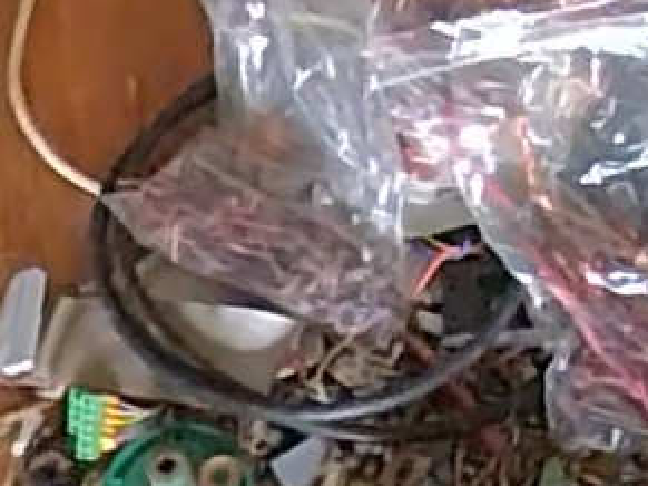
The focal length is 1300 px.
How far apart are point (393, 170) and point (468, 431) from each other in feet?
0.433

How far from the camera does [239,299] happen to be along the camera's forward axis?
2.110 ft

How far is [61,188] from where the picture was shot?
737 millimetres

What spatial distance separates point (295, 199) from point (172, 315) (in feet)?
0.275

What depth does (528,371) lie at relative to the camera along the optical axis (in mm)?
638

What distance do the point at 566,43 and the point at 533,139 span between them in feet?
0.165

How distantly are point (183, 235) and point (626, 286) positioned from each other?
0.221 metres

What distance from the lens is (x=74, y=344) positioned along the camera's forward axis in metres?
0.656

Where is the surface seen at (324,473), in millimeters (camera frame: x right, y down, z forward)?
(0, 109, 619)

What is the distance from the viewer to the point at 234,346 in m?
0.635

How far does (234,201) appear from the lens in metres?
0.652

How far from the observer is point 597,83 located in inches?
24.76

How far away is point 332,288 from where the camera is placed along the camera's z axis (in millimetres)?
633

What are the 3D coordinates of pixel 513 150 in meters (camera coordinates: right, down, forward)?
(0.093, -0.045, 0.633)

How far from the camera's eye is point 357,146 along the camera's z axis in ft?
2.102

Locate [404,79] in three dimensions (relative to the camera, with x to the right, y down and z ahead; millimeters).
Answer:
(39, -79, 628)

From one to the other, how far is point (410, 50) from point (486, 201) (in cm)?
8.3

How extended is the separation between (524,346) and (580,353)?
0.028 m
